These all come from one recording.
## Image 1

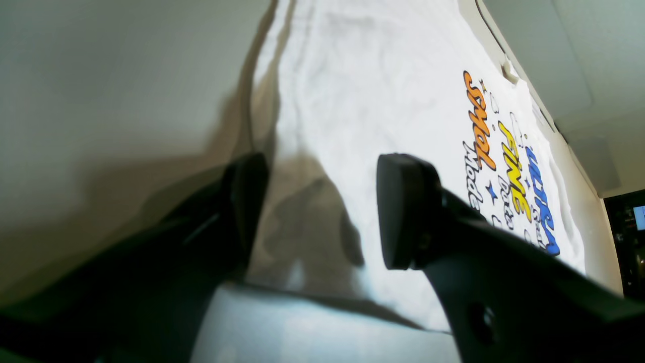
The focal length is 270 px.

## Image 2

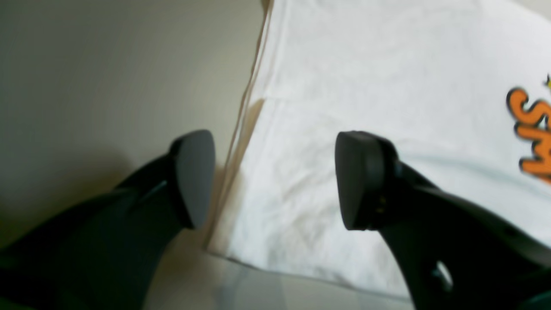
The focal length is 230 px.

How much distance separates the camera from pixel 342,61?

About 23.8 centimetres.

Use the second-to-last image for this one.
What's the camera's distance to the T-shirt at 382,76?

About 20.1 centimetres.

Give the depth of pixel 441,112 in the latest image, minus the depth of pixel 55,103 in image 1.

14.9 centimetres.

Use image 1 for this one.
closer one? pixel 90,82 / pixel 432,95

Pixel 90,82.

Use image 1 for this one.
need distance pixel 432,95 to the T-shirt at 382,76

About 7.3 centimetres.

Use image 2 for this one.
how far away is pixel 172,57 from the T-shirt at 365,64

About 19.6 centimetres.

